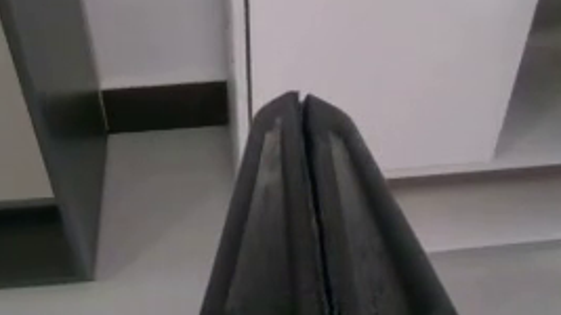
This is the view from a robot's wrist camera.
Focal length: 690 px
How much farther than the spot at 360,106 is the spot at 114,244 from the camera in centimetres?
15.4

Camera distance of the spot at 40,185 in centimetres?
60.0

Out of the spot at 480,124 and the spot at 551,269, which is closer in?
spot at 480,124

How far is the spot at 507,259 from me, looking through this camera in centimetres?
73.6

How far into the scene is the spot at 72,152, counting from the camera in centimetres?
65.2

